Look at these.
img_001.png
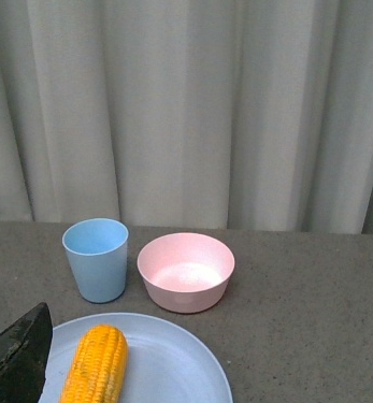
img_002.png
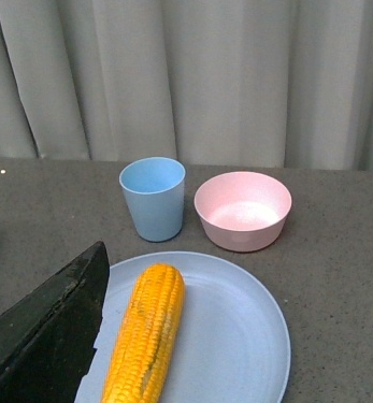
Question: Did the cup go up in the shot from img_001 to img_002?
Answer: Yes

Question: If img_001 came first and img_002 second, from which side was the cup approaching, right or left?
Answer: Left

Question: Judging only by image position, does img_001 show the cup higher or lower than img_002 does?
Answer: Lower

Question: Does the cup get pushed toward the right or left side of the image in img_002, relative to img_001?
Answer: Right

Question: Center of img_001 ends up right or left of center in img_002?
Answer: Right

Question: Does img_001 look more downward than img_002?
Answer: No

